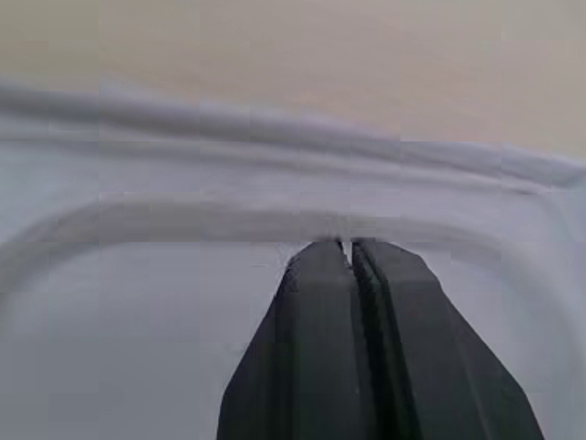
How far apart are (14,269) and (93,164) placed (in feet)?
0.08

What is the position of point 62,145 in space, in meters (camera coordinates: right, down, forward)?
(-0.042, -0.014, 0.114)

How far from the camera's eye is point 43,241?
0.10 m

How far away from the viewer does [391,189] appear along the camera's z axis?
142 mm

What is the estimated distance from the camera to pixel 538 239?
0.15m

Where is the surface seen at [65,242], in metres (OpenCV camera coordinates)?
(-0.039, 0.004, 0.106)

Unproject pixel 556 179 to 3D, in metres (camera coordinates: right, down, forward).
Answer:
(0.075, -0.011, 0.176)

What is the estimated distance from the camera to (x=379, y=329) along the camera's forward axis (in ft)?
0.23

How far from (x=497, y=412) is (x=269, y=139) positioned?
8.1 cm

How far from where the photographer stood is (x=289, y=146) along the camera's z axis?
133 mm

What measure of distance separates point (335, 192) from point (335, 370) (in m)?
0.07

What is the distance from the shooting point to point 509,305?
0.466 ft

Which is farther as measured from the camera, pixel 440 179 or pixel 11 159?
pixel 440 179

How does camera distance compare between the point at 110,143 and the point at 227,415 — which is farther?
the point at 110,143

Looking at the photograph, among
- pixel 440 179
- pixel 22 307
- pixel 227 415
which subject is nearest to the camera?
pixel 227 415

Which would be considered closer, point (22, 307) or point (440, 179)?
point (22, 307)

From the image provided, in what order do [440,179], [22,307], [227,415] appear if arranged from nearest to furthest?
[227,415] → [22,307] → [440,179]

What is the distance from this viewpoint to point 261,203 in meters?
0.12

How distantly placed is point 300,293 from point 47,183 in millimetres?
58

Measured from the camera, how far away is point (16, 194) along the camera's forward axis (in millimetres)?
106

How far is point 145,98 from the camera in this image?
123 mm

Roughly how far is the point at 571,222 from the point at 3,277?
0.449 feet

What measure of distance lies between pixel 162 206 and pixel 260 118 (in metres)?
0.03
